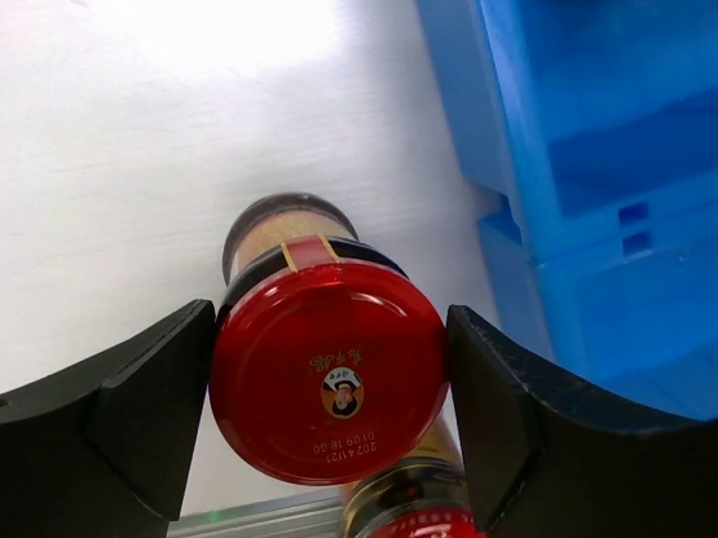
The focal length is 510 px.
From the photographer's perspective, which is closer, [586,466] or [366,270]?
[586,466]

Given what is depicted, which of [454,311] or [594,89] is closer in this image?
[454,311]

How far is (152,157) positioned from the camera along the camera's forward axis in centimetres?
25.4

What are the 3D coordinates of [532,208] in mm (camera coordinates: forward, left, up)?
(168, -57, 20)

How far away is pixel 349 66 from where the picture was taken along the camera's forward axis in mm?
252

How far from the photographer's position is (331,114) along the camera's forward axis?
258 millimetres

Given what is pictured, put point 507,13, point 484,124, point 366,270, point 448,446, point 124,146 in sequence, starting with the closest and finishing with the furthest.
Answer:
point 366,270 → point 507,13 → point 484,124 → point 448,446 → point 124,146

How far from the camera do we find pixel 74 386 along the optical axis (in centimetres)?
8.5

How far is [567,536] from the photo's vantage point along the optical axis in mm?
71

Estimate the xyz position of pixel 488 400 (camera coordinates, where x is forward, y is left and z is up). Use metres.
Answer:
(0.105, -0.026, -0.027)

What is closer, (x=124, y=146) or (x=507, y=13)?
(x=507, y=13)

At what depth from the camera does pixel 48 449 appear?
2.70 inches

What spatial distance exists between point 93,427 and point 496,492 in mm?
74

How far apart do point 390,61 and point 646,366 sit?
0.242m

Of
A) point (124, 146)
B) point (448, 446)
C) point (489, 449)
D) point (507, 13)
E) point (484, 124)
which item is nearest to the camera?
point (489, 449)

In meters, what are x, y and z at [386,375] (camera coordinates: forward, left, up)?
(0.133, -0.007, -0.028)

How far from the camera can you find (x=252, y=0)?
0.238 m

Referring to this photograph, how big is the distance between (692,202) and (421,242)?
0.136 m

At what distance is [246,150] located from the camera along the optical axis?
258 millimetres

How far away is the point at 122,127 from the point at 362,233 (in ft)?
0.440

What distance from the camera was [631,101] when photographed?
27.0 cm

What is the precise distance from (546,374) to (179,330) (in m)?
0.081

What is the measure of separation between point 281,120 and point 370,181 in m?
0.056
